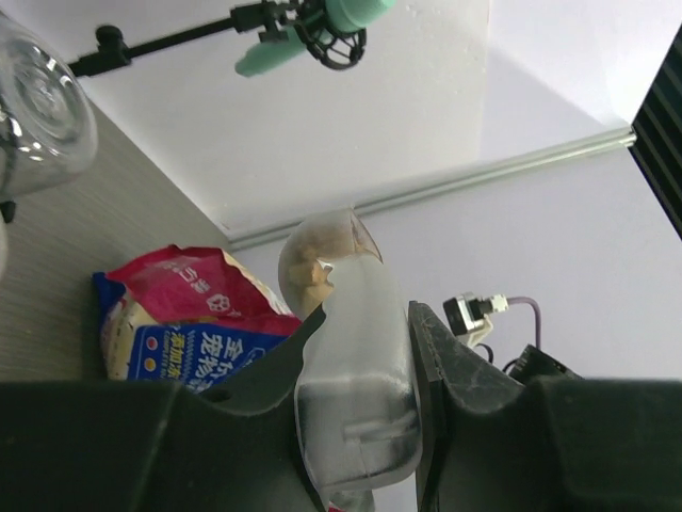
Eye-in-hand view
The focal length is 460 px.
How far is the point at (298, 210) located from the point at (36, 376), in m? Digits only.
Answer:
0.66
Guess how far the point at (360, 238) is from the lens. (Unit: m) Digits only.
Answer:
0.19
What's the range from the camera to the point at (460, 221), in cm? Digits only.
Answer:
101
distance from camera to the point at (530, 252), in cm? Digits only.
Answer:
95
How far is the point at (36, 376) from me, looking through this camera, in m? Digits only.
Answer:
0.44
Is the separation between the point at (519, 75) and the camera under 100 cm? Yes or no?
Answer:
Yes
